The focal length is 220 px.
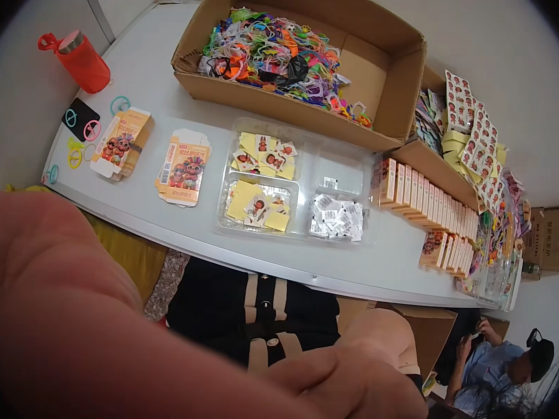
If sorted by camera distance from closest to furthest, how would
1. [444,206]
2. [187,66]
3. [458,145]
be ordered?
1. [187,66]
2. [458,145]
3. [444,206]

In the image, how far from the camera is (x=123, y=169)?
12.75 inches

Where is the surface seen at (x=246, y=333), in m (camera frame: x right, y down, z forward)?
(-0.049, 0.183, 0.277)

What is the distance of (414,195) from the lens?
1.356ft

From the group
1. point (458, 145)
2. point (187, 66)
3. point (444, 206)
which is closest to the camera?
point (187, 66)

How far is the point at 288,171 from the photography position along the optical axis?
41.7cm

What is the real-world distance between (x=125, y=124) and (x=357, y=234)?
527 millimetres

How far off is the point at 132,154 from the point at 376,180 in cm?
51.1

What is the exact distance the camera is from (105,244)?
507 millimetres

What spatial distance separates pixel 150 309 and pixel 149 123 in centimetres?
102.4

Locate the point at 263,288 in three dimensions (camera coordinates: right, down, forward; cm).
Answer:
(-3.1, 14.9, 38.3)

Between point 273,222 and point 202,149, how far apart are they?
19.9cm

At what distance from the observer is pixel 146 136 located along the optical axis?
0.36 m

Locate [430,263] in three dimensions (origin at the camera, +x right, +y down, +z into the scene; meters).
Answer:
(0.392, 0.137, 0.441)

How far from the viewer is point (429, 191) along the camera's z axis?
1.401ft

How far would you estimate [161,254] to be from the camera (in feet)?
2.94

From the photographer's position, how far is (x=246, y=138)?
15.59 inches

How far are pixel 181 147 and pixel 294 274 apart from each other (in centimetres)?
33.8

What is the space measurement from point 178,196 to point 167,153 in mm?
93

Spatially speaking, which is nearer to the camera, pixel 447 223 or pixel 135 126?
pixel 135 126

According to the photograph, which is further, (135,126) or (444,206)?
(444,206)

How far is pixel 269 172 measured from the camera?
1.312 ft
